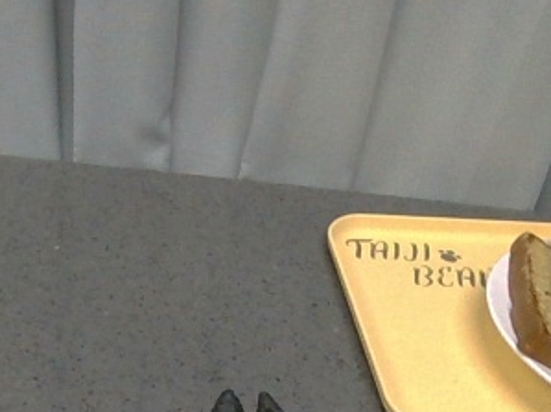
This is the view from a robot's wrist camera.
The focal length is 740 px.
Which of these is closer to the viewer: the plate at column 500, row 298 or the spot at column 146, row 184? plate at column 500, row 298
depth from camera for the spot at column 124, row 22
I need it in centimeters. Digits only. 56.3
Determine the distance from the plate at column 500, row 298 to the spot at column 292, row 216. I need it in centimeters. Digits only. 18.5
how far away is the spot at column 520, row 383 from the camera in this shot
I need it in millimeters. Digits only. 469
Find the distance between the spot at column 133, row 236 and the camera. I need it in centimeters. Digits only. 55.1
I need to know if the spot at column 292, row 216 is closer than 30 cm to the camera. No.
